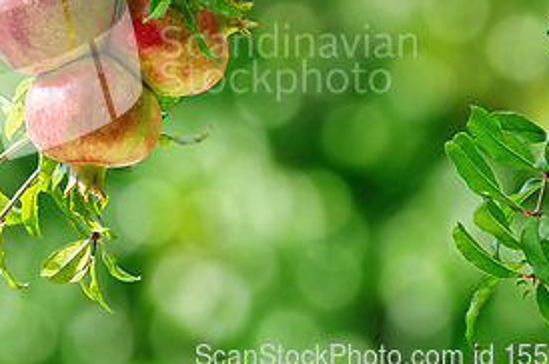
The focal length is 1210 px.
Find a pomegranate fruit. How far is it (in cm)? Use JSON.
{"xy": [93, 119], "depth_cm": 62.0}
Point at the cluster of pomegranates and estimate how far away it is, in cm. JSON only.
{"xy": [91, 53], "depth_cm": 63.9}
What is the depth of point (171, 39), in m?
0.637
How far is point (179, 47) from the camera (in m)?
0.640
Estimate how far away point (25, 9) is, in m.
0.625
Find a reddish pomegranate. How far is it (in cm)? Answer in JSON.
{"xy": [45, 1], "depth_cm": 62.1}
